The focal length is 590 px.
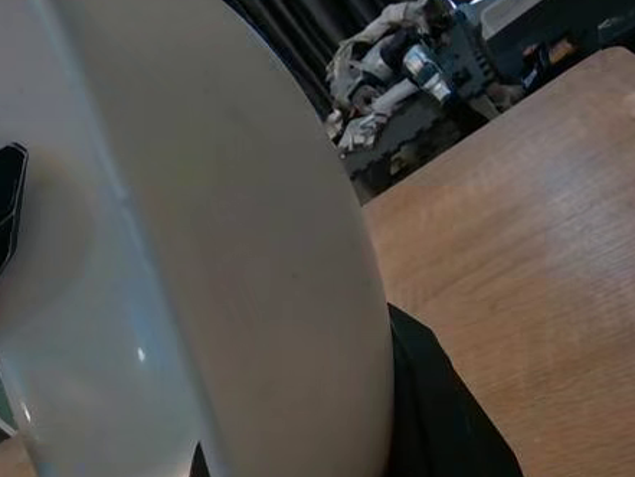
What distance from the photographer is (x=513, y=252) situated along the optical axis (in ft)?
1.137

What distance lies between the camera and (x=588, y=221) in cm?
32.6

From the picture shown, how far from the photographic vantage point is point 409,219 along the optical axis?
1.537ft

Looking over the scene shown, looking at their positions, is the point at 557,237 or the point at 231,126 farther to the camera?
the point at 557,237

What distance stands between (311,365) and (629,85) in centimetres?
41.4

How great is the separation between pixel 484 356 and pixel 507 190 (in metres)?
0.148

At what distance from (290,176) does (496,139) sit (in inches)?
17.25

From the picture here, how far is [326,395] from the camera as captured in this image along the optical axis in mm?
63

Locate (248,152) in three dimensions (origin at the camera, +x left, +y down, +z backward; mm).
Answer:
(8, -9, -65)

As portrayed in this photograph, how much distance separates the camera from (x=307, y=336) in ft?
0.205

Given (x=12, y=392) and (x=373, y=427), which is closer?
(x=373, y=427)

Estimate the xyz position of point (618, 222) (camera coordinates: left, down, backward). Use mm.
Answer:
(-150, -8, -309)

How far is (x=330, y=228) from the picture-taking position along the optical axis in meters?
0.070

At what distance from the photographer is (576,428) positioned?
0.758ft

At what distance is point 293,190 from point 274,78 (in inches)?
0.66

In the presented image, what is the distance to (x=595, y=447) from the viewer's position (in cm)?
22.0

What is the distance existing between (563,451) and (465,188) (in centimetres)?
24.9

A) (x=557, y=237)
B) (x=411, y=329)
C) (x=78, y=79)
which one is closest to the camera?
(x=78, y=79)

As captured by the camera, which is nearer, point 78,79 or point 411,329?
point 78,79

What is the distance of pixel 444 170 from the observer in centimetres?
49.5

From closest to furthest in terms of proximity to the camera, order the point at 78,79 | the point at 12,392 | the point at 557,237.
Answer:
the point at 78,79, the point at 12,392, the point at 557,237

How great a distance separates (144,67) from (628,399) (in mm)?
226

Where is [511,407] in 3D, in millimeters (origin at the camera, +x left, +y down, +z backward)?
(-83, 73, -259)
